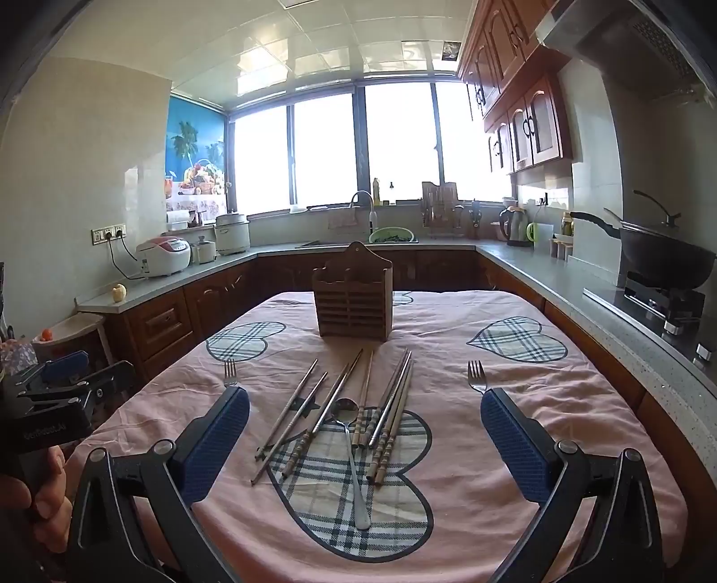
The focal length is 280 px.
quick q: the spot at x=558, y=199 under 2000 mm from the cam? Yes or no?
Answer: yes
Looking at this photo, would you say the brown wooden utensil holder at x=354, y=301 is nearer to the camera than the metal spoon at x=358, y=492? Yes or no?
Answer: no
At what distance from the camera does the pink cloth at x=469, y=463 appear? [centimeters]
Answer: 22 cm
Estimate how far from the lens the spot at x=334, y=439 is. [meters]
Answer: 0.27 m
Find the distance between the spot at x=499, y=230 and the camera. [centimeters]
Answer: 163 cm
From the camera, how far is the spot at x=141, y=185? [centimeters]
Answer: 114 cm
